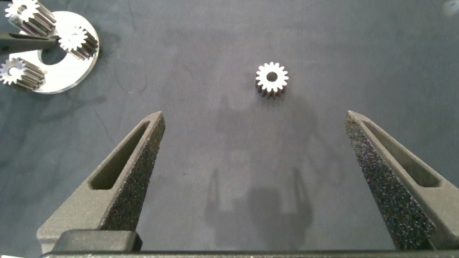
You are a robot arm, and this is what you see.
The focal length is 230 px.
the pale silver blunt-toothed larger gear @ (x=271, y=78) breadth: 4.1 centimeters
